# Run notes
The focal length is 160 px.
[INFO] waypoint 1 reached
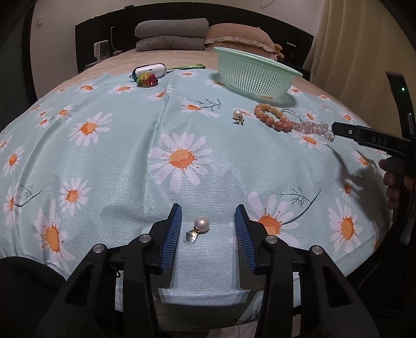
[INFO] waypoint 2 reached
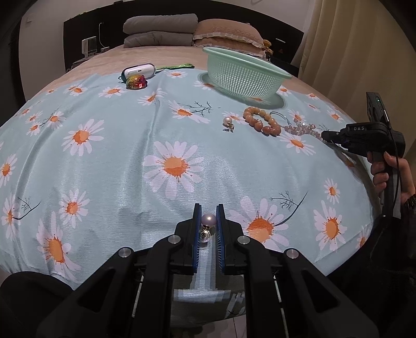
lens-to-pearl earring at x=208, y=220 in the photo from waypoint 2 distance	11.3 cm
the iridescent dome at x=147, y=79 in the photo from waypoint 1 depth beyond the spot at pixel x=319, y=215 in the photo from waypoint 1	15.2 cm
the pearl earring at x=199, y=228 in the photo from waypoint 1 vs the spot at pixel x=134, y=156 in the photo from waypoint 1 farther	the spot at pixel x=134, y=156 in the photo from waypoint 1
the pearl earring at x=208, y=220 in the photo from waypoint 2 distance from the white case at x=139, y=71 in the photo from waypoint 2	35.3 cm
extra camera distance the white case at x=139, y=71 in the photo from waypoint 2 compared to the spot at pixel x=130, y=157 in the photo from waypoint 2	14.8 cm
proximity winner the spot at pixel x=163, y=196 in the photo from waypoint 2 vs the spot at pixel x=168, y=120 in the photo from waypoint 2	the spot at pixel x=163, y=196 in the photo from waypoint 2
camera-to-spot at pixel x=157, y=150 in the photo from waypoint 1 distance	14.5 cm
